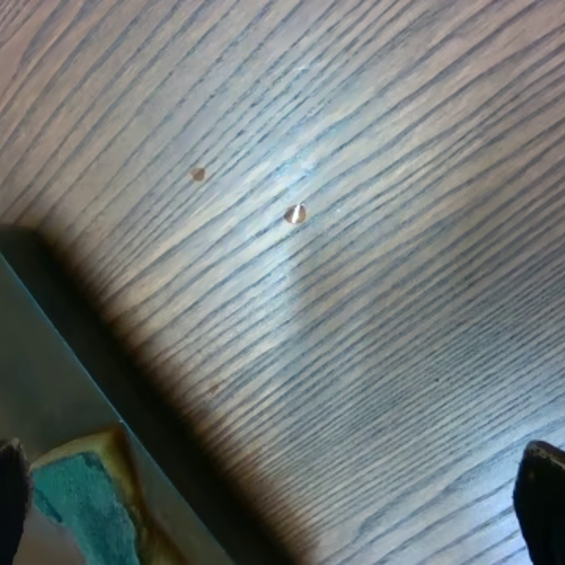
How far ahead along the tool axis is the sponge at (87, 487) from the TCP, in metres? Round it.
Something like 0.11 m.
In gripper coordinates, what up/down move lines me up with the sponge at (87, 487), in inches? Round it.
The up/down offset of the sponge at (87, 487) from the tool axis, in the end effector's frame, is 5 in down.
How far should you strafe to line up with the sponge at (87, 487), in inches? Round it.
Roughly 4 in to the left for the sponge at (87, 487).
